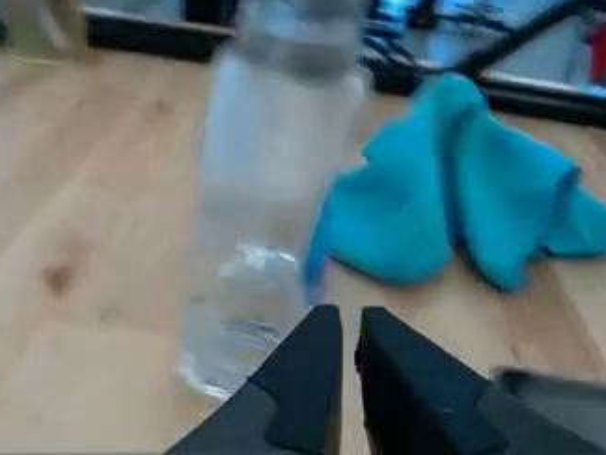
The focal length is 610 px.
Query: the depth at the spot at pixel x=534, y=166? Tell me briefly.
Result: Approximately 0.412m.
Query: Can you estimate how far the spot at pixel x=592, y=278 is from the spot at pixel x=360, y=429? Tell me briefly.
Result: About 0.236m.
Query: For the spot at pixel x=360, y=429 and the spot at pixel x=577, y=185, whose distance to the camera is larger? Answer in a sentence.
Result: That would be the spot at pixel x=577, y=185.
